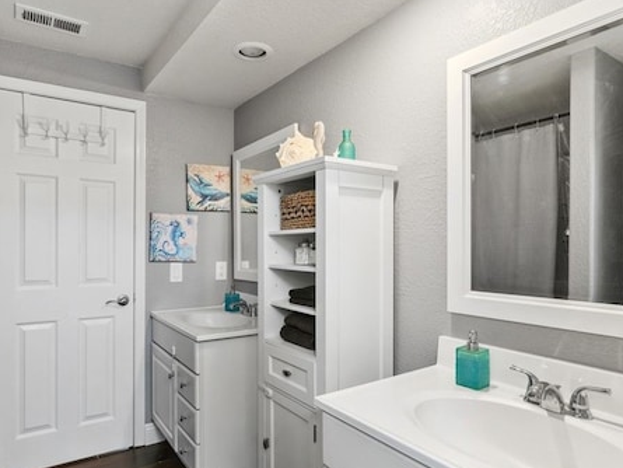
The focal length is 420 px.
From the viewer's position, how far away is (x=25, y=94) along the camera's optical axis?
7.29 ft

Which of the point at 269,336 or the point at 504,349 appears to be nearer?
the point at 504,349

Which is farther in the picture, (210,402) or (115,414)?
(115,414)

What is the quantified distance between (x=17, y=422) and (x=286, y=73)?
2426 millimetres

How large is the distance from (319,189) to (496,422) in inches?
35.9

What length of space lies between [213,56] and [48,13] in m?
0.80

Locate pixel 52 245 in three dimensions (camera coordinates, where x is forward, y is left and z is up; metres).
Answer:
(2.27, 1.48, -0.07)

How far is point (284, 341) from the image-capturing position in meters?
1.86

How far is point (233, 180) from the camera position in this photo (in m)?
2.92

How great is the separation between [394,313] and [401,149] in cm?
66

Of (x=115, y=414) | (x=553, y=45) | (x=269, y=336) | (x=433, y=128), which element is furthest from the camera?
(x=115, y=414)

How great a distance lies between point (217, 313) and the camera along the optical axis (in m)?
2.68

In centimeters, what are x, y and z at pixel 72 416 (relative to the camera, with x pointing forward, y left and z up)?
(232, 139, -106)

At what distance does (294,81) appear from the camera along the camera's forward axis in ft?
7.65

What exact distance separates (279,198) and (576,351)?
1.28m

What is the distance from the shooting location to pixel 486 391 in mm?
1304

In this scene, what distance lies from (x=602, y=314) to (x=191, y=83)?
7.40 ft

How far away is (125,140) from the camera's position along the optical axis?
2534mm

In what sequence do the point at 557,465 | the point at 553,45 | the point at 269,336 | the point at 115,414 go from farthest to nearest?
the point at 115,414, the point at 269,336, the point at 553,45, the point at 557,465

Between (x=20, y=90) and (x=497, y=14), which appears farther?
(x=20, y=90)

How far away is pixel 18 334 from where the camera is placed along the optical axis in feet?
7.14

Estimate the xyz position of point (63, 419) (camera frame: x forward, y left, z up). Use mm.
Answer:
(2292, 1428, -1066)

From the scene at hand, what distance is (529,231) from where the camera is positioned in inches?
53.0
